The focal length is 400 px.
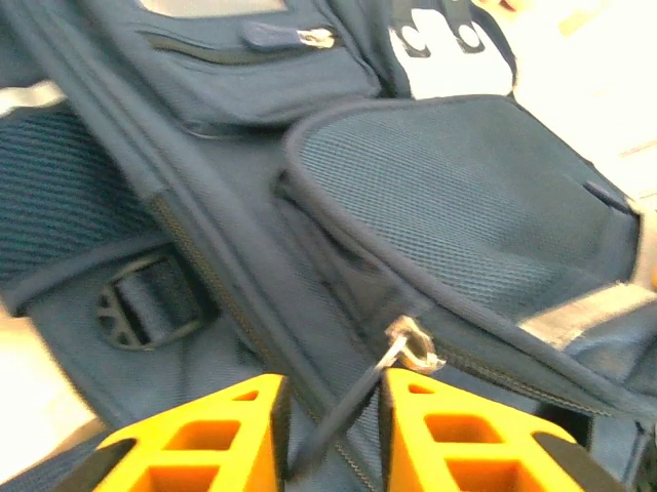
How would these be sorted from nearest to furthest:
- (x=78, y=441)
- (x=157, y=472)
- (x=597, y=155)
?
1. (x=157, y=472)
2. (x=78, y=441)
3. (x=597, y=155)

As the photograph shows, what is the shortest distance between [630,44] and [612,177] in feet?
0.719

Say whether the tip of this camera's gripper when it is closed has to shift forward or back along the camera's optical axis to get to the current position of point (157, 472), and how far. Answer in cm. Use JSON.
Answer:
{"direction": "back", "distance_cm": 3.5}

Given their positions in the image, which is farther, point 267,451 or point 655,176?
point 655,176

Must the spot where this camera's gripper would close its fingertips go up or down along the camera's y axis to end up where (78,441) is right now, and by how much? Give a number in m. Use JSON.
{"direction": "down", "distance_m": 0.050}

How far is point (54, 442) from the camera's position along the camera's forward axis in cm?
16.9

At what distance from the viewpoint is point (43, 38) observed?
137 mm

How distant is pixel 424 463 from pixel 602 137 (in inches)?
25.86

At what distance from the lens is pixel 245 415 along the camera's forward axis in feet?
0.231

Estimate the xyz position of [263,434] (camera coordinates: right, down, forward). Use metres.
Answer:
(-0.010, 0.031, 0.067)

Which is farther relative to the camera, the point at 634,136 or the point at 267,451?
the point at 634,136

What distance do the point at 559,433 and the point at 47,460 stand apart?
18.9cm

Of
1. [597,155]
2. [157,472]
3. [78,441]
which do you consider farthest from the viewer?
[597,155]

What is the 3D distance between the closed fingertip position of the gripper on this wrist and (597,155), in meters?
0.602

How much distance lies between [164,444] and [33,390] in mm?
147

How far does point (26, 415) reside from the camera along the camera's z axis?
0.544 ft

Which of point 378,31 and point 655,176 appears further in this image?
point 655,176

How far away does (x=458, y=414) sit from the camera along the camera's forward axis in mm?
70

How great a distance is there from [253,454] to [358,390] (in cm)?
3.8

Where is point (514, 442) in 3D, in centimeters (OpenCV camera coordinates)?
(2.9, 3.0, 6.0)

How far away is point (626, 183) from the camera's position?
574mm

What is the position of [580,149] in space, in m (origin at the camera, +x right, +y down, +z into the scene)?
(0.331, -0.126, 0.517)

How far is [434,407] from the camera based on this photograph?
71 millimetres

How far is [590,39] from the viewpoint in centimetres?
62.7

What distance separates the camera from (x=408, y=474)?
0.201ft

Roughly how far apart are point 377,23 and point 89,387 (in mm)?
221

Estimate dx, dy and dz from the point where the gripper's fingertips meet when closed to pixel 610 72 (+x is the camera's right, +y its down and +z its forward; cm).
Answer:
(44.3, -30.6, 52.8)
